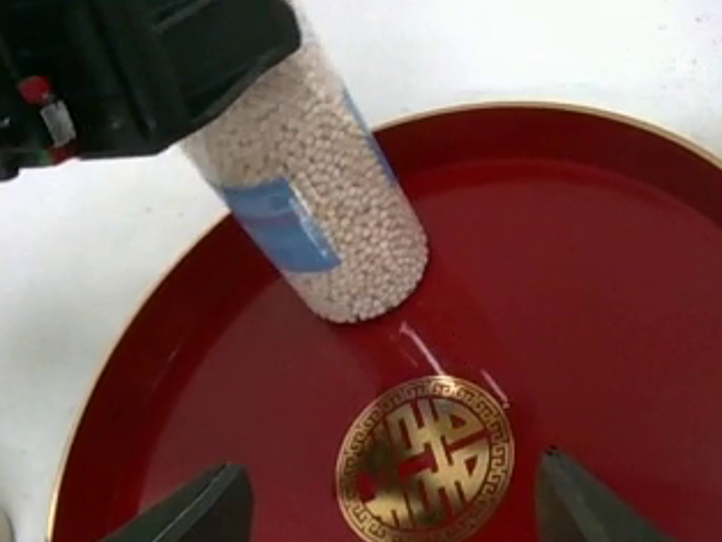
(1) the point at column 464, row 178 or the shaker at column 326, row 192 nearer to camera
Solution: The shaker at column 326, row 192 is closer.
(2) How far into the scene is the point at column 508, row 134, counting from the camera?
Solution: Close to 38.3 cm.
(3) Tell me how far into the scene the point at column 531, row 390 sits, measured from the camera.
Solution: About 32.5 cm.
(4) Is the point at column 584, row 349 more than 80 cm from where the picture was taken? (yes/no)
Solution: No
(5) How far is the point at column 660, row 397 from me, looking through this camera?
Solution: 30.2 cm.
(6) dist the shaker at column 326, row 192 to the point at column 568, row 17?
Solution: Roughly 17.9 cm.
